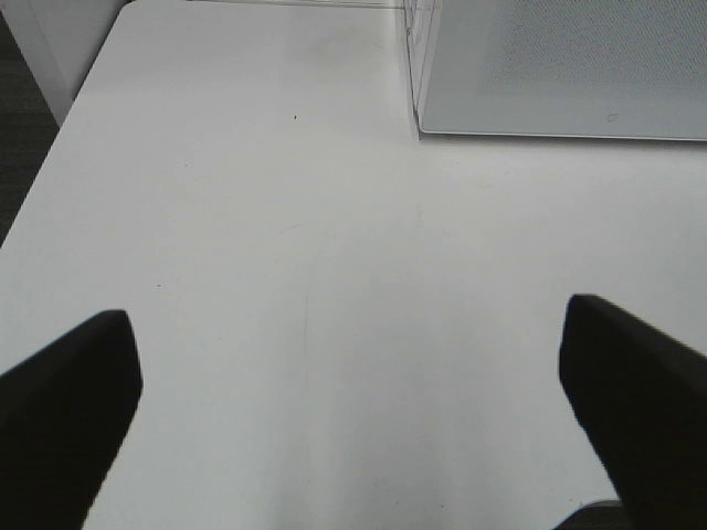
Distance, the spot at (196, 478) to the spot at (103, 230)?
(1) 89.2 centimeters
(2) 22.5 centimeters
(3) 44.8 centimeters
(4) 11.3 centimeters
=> 2
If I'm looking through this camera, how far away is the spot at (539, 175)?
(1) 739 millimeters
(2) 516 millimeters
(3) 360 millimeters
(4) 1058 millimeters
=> 2
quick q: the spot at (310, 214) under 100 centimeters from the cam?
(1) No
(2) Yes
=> 2
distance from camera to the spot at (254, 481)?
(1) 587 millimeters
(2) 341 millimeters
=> 2
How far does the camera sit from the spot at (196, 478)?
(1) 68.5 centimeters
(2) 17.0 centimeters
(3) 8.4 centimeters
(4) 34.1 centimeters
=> 4
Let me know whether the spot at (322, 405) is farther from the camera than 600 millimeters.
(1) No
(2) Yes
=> 1
